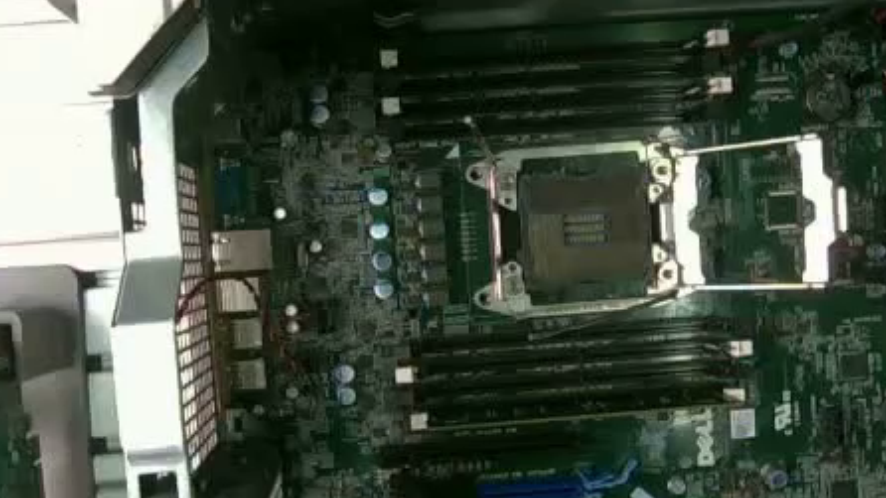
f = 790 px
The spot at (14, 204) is 0.0 centimetres above the table.
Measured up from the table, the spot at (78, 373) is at 0.0 centimetres.
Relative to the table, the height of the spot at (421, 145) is 1.7 centimetres.
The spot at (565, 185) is 1.7 centimetres above the table.
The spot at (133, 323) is 16.5 centimetres above the table.
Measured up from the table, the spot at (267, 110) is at 1.7 centimetres.
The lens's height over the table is 36.7 centimetres.
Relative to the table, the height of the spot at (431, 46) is 2.0 centimetres.
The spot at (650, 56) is 1.9 centimetres above the table.
